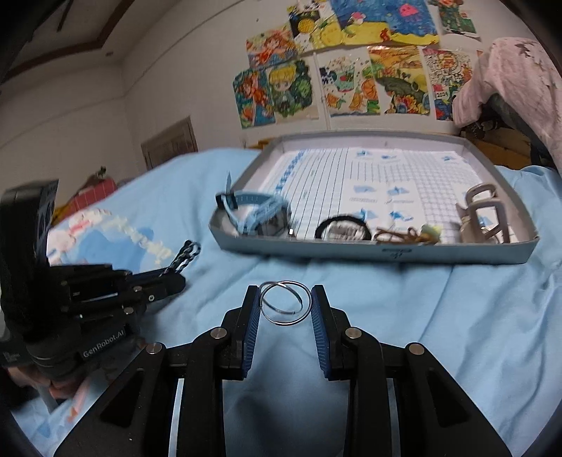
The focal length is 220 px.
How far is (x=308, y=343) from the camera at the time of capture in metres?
0.119

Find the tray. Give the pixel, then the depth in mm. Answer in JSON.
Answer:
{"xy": [386, 255], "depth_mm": 164}

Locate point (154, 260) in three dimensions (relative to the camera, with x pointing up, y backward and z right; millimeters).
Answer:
(-27, -223, -151)

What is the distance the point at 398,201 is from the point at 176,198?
30.8 cm

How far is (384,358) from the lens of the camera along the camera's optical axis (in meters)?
0.063

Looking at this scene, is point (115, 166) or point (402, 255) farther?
point (115, 166)

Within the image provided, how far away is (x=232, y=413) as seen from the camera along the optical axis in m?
0.084

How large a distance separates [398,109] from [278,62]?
0.670 m

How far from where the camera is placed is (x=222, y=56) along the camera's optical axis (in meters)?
0.975

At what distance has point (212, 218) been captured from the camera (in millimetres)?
218

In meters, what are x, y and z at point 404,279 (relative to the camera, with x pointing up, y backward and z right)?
(-0.034, -0.151, 0.097)

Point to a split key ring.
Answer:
[286, 302]

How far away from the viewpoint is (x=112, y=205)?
35.8cm

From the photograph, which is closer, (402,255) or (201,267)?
(402,255)

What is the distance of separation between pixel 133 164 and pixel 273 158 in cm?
238.1

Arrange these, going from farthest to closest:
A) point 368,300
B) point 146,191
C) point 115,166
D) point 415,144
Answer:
point 115,166 → point 146,191 → point 415,144 → point 368,300

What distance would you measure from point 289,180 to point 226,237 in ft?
0.433

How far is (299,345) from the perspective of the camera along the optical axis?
119 millimetres

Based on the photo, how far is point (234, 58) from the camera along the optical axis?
96.1cm
